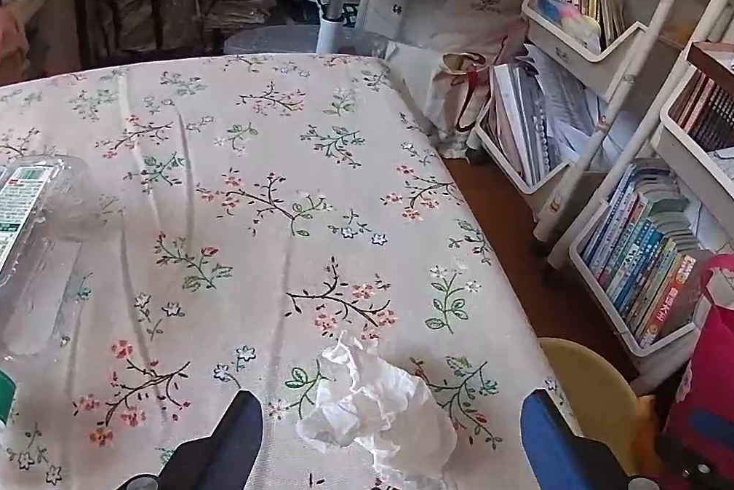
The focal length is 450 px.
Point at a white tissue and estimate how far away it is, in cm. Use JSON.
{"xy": [381, 408], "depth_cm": 17.5}
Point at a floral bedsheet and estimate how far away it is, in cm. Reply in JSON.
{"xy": [280, 204], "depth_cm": 26.3}
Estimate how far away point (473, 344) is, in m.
0.226
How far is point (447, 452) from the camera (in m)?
0.181
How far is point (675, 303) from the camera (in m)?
0.662
